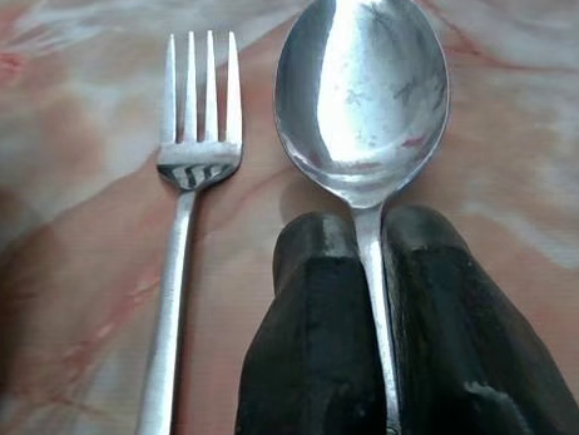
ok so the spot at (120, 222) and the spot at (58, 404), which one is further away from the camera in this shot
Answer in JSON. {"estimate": "spot at (120, 222)"}
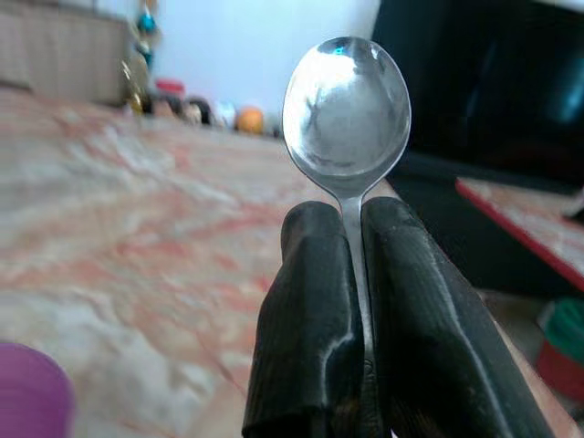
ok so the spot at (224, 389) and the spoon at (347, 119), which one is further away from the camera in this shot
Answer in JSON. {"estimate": "spot at (224, 389)"}
